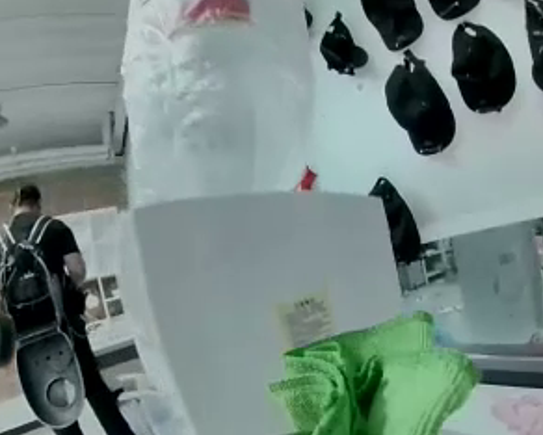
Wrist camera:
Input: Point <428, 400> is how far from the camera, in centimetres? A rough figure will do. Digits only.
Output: 6
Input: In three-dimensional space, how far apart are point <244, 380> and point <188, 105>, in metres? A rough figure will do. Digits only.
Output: 0.26
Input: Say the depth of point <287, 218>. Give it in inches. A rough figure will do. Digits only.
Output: 10
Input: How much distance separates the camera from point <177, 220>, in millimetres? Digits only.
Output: 203
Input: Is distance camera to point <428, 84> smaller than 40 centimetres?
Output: No
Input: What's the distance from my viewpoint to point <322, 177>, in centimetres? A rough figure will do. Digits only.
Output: 102
